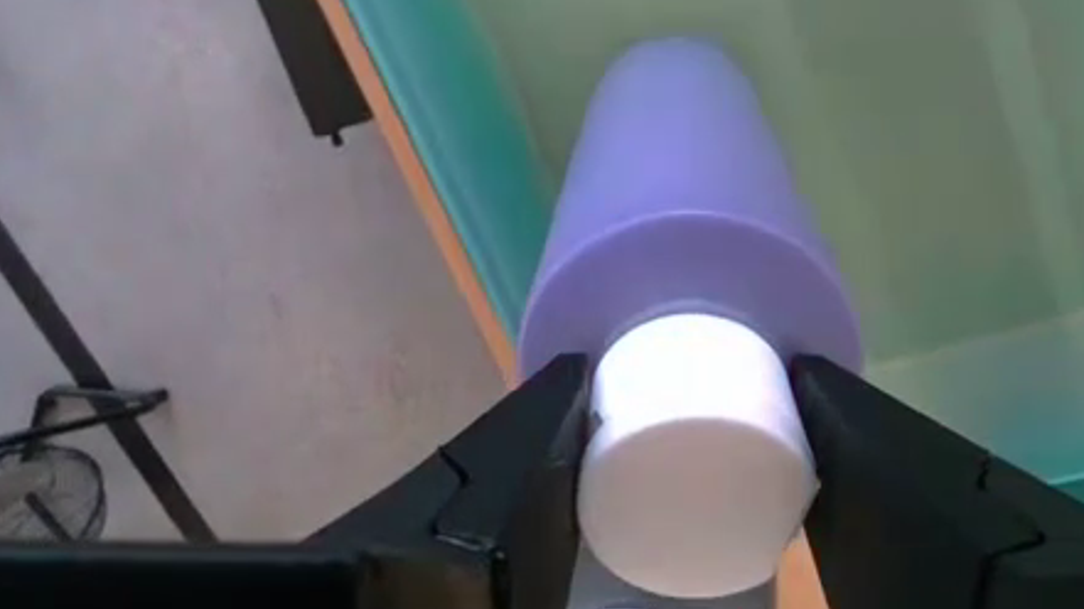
Operator: how wide the ribbed white cap seen at (x=699, y=480) is? I need it in inches.
Robot: 1.0 in.
Operator: Give me the depth of the ribbed white cap seen at (x=699, y=480).
A: 2.4 in
B: 4.8 in
C: 3.4 in
Robot: C
